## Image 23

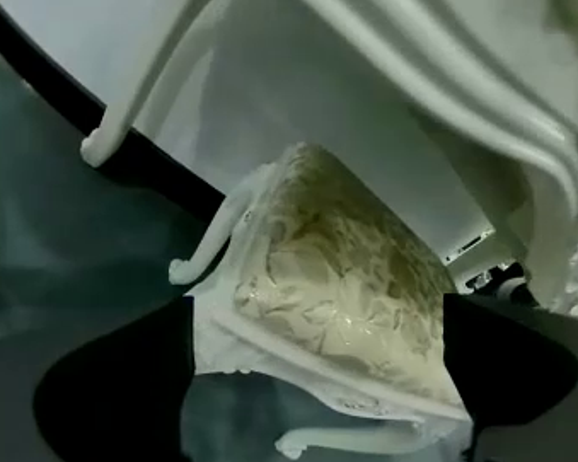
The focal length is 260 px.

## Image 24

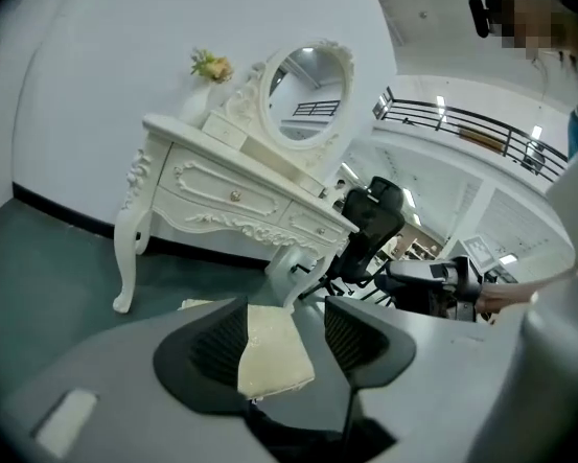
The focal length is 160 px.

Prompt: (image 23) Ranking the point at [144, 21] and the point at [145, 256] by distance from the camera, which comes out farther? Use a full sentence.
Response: Of the point at [144, 21] and the point at [145, 256], the more remote from the camera is the point at [145, 256].

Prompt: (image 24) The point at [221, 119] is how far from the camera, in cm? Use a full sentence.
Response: The camera sees the point at [221, 119] at a depth of 48.9 centimetres.

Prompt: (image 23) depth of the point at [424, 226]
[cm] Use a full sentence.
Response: The point at [424, 226] has a depth from the camera of 64.6 centimetres.

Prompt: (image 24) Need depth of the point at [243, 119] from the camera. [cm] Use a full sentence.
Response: The point at [243, 119] appears at a camera distance of 61.8 centimetres.

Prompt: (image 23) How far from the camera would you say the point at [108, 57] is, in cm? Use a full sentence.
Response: The picture puts the point at [108, 57] at a depth of 37.0 centimetres.

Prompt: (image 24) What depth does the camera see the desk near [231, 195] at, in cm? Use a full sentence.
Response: The desk near [231, 195] has a depth from the camera of 40.7 centimetres.

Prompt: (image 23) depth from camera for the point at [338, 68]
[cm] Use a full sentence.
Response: The distance from the camera to the point at [338, 68] is 39.1 centimetres.

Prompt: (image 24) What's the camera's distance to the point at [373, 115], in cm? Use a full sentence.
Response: Judging by eye, the point at [373, 115] is 255.4 centimetres from the camera.

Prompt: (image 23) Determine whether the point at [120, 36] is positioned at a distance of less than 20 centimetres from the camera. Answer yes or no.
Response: No

